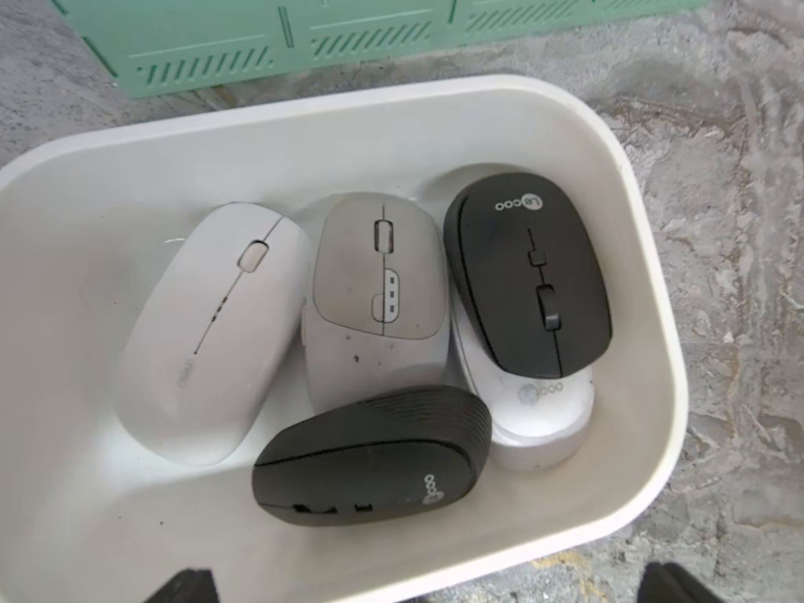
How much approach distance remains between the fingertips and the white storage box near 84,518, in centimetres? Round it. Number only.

6

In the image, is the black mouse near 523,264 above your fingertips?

yes

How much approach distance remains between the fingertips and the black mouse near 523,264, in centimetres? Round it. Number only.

11

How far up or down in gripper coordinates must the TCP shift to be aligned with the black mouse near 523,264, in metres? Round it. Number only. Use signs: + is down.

-0.02

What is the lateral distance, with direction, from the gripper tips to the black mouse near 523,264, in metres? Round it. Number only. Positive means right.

+0.04

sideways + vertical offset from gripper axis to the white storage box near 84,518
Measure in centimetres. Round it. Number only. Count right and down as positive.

-13, +6

